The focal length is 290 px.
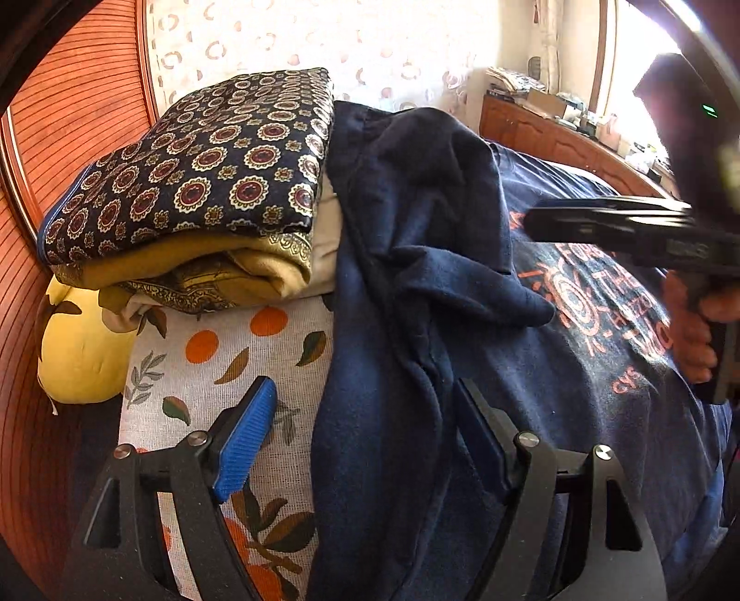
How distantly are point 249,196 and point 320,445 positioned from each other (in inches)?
3.94

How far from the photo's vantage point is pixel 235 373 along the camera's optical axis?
0.126m

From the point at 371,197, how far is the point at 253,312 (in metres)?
0.095

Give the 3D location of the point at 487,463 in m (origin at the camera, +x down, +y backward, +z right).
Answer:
(0.047, -0.074, 0.039)

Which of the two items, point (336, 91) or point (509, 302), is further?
point (336, 91)

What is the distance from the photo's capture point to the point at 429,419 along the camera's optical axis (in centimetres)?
10.6

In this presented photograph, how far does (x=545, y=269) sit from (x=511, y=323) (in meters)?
0.071

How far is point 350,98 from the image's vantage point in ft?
5.071

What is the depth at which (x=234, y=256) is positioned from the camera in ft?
0.392

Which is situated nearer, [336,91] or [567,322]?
[567,322]

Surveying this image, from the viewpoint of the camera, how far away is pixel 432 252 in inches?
5.29

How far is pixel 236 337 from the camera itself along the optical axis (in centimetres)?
13.9

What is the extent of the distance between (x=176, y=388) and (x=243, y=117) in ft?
0.475

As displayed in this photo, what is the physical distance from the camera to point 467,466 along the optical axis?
9.7 centimetres

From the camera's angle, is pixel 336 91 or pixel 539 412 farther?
pixel 336 91

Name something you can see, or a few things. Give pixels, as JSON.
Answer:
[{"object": "window", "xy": [633, 58]}]

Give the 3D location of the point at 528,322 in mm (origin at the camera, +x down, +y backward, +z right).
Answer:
(6, -136, 90)

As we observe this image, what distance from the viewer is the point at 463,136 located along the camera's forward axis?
150 mm
